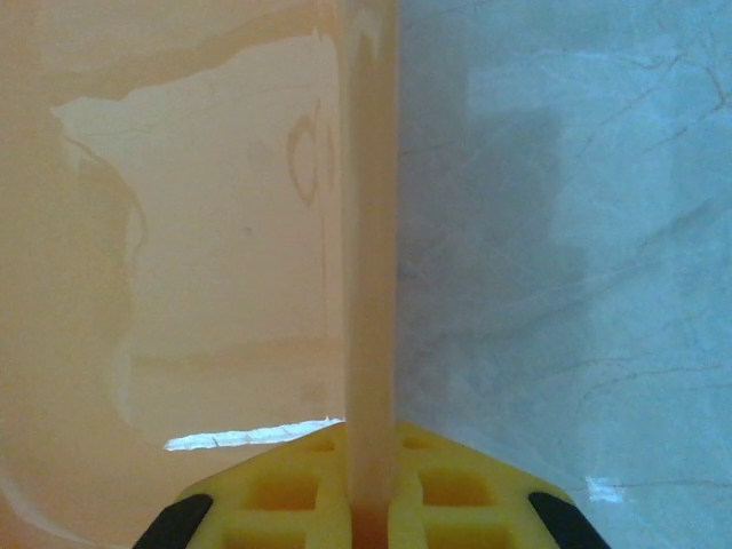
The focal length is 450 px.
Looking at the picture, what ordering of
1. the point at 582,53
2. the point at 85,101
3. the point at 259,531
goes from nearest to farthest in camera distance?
the point at 259,531
the point at 582,53
the point at 85,101

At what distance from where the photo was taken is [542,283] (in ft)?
0.368

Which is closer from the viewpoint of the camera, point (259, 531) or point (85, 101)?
point (259, 531)

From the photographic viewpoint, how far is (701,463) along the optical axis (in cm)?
11.3

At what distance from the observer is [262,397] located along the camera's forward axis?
13.0cm

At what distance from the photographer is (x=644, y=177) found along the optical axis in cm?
10.1

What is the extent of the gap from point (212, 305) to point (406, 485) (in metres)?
0.083

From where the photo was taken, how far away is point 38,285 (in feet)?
0.452

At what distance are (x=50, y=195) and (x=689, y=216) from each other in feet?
0.553

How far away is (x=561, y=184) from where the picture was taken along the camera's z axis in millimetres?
106

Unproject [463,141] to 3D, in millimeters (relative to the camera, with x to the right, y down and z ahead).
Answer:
(25, -33, 109)

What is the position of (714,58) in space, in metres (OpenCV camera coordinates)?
(0.073, -0.045, 0.093)

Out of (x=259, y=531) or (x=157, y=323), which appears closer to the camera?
(x=259, y=531)

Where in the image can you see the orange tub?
(367, 229)

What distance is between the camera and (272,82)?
0.373 feet

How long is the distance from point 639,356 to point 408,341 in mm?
58

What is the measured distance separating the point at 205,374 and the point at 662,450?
0.126 metres

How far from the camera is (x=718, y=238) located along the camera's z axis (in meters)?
0.100
